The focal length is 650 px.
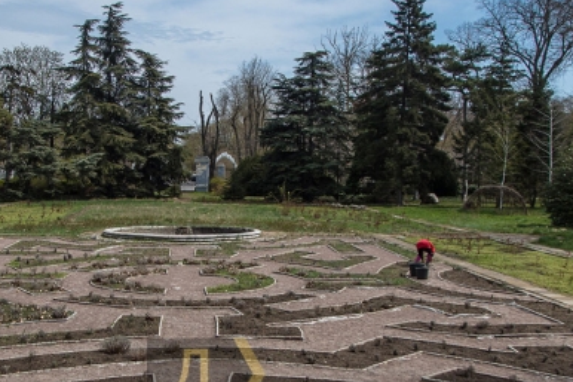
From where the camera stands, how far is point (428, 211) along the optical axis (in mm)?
31233

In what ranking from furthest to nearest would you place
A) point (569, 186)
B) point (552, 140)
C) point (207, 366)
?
1. point (552, 140)
2. point (569, 186)
3. point (207, 366)

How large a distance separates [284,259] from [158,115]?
2805 centimetres

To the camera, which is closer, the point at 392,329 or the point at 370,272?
the point at 392,329

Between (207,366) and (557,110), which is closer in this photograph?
(207,366)

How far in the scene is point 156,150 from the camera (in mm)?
38498

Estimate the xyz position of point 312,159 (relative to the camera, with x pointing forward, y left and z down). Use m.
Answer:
(38.08, -1.37, -1.75)

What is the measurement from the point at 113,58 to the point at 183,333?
3524 centimetres

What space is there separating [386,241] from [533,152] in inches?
770

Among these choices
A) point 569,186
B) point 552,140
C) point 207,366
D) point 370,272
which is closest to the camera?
point 207,366

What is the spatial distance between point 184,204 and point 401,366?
27358 millimetres

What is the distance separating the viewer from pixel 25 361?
19.6 feet

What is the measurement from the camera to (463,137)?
4040 centimetres

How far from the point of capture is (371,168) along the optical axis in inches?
1463

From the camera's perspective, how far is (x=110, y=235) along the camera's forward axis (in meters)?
17.1

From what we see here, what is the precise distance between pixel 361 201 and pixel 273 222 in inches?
632

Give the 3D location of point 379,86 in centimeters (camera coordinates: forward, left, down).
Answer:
(3790, -505, -579)

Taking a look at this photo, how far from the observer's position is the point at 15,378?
18.0ft

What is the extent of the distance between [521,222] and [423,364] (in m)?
20.4

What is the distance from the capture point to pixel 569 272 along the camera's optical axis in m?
12.9

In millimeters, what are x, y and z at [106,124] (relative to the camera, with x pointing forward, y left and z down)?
(37916, 10745, -3955)

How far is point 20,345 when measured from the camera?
652 cm

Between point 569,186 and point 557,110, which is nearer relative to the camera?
point 569,186
